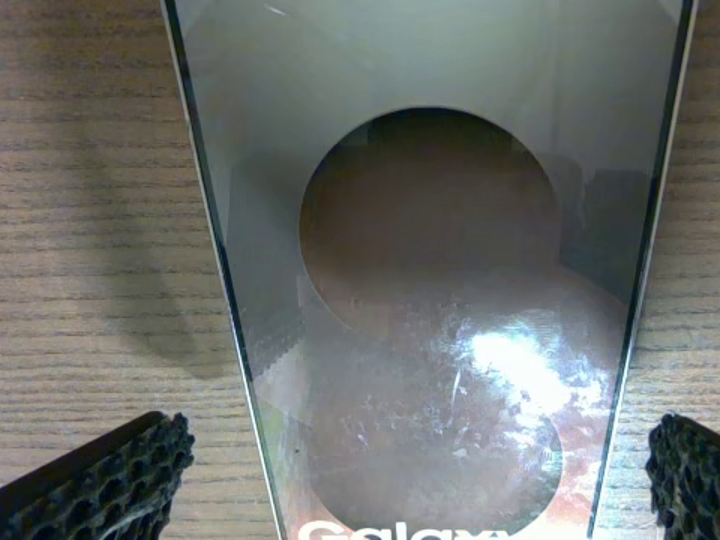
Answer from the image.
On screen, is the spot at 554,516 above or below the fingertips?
Below.
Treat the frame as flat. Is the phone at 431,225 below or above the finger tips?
Above.
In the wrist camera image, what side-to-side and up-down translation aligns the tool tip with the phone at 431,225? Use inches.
Right: 0.1 inches; up: 1.5 inches.
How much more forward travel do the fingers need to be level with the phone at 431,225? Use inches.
0.6 inches.
